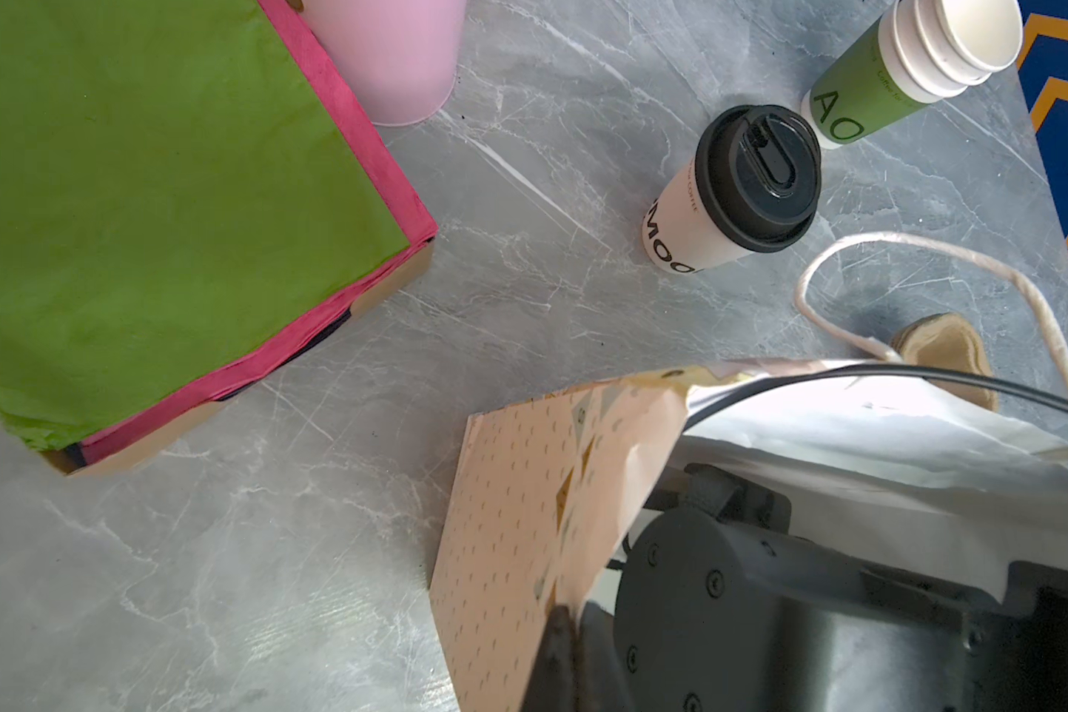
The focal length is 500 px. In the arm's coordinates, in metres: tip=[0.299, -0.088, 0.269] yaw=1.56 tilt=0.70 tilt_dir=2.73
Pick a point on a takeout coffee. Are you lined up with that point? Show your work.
Takeout coffee: at (729, 196)
Going straight down, the gripper lands at: (453, 499)
Gap right in the image: about 0.148 m
Gap up in the image: about 0.169 m
Image right, in the arm's axes = (cos(yaw), sin(yaw)) = (cos(1.56), sin(1.56)) = (0.011, 1.000)
Image up, in the arm's axes = (-sin(yaw), cos(yaw)) = (-1.000, 0.011)
Move = gap right * image right + gap up * image up = 0.148 * (0.011, 1.000) + 0.169 * (-1.000, 0.011) = (-0.167, 0.150) m
New position = tip + move = (0.299, -0.088) + (-0.167, 0.150) = (0.132, 0.062) m
Length of the move = sqrt((-0.167)^2 + 0.150^2) = 0.224 m
Lined up (within 0.02 m)? 0.224 >= 0.02, so no
